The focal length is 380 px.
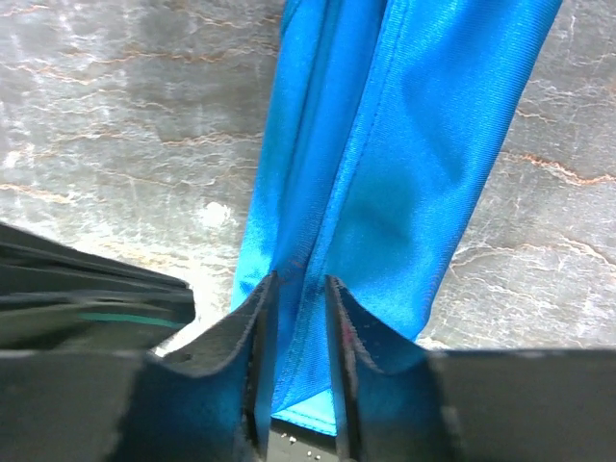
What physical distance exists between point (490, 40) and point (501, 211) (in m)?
0.065

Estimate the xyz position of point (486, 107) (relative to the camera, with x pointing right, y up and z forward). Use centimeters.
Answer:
(6.1, 4.2, 12.7)

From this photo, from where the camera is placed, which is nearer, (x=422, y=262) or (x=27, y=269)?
(x=27, y=269)

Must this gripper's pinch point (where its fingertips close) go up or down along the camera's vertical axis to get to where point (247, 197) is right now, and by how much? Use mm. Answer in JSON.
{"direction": "up", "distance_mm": 36}

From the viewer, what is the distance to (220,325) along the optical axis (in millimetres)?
95

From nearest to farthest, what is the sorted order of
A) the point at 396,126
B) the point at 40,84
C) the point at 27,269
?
1. the point at 27,269
2. the point at 396,126
3. the point at 40,84

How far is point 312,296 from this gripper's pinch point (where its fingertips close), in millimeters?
8

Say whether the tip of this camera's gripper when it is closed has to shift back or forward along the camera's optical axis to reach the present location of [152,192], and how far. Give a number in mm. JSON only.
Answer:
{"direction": "forward", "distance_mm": 23}

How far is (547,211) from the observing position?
0.148 metres

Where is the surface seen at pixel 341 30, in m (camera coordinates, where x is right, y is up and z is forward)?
(0.012, 0.067, 0.124)

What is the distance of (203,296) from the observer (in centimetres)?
19.1

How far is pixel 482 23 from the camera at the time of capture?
11.9 cm

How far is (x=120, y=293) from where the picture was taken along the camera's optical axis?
0.103 metres

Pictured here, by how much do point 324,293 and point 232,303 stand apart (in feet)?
0.182

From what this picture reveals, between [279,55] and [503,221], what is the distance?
0.110m

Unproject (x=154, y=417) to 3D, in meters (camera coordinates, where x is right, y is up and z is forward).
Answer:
(-0.016, -0.020, 0.040)

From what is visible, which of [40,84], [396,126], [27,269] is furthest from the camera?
[40,84]

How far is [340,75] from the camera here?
0.129m

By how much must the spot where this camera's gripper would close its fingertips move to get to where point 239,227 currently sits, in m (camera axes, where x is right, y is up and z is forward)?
(-0.029, 0.023, 0.023)

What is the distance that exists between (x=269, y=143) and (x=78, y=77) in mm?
88

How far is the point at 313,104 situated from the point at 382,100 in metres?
0.024

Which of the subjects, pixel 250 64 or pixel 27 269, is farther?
pixel 250 64

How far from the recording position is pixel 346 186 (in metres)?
0.142

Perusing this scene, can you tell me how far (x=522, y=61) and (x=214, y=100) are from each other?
11.2 centimetres

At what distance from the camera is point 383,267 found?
5.96 inches

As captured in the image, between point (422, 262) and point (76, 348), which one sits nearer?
point (76, 348)

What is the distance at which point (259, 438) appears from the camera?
0.095 metres
